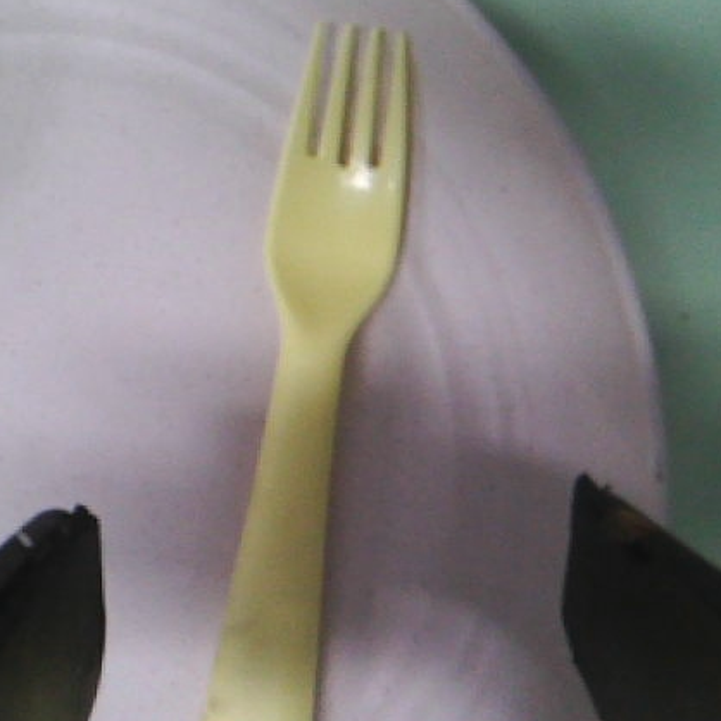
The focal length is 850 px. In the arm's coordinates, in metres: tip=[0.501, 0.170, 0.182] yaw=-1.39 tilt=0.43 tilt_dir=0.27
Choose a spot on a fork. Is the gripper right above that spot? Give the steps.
Fork: pixel (314, 407)
Where the gripper would land: (342, 511)
Error right in the picture ≈ -0.004 m
Error up in the picture ≈ 0.020 m
Picture right, in the arm's axes = (cos(yaw), sin(yaw)) = (cos(-1.39), sin(-1.39)) = (0.180, -0.984)
Picture up, in the arm's axes = (-sin(yaw), cos(yaw)) = (0.984, 0.180)
Move = error right × picture right + error up × picture up = -0.004 × (0.180, -0.984) + 0.020 × (0.984, 0.180) = (0.019, 0.008) m
New position = tip + move = (0.501, 0.170) + (0.019, 0.008) = (0.520, 0.178) m
Length of the move = √(0.019² + 0.008²) = 0.021 m
Lined up (within 0.02 m)? 0.021 ≥ 0.02, so no
